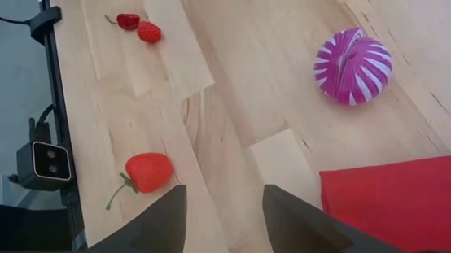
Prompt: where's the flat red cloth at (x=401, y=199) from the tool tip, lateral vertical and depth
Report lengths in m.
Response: right by 0.123 metres, down by 0.038 metres and forward by 0.057 metres

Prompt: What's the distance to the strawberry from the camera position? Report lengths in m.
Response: ~0.248 metres

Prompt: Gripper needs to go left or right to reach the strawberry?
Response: left

